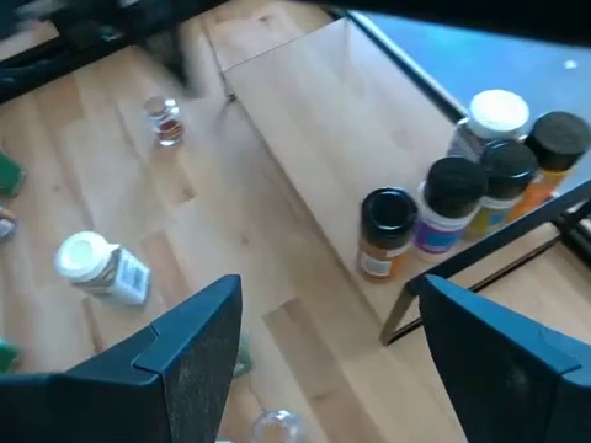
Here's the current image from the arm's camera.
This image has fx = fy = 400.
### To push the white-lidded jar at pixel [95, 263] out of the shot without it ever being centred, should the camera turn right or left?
right

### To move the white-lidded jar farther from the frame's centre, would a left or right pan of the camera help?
right

